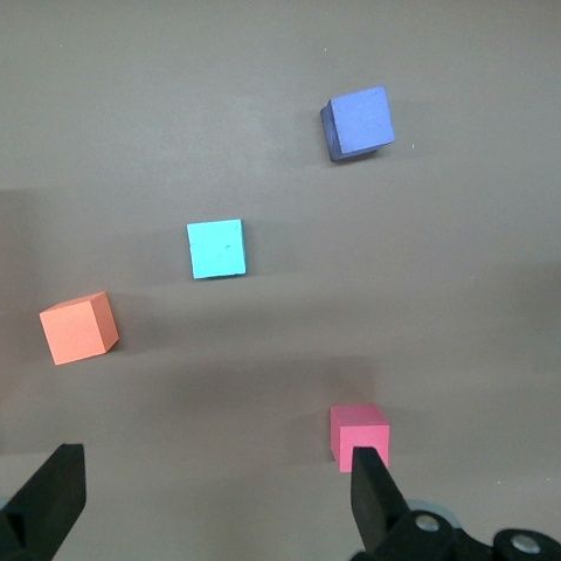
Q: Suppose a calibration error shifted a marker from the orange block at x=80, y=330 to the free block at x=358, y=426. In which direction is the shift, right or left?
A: right
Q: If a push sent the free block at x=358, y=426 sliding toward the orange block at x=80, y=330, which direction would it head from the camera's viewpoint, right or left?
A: left
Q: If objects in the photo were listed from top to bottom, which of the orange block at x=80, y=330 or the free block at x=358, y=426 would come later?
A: the free block
